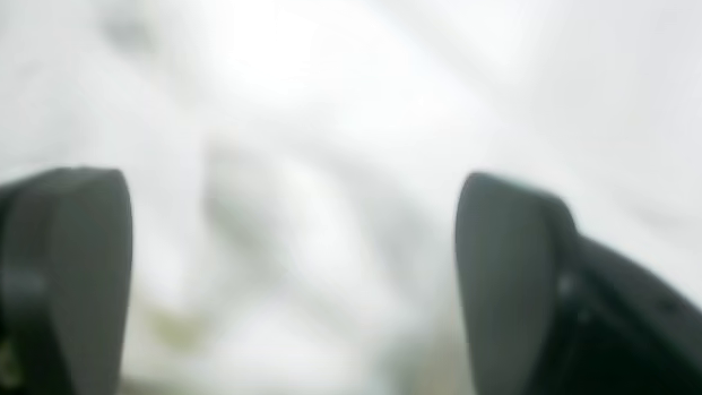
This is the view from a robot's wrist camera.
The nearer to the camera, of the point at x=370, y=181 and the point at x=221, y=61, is the point at x=370, y=181.
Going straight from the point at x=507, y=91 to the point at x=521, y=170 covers 0.030 m.
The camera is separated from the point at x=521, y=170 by 0.214 m.
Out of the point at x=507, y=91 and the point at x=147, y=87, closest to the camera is the point at x=507, y=91.
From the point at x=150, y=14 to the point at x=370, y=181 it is 0.149 m.
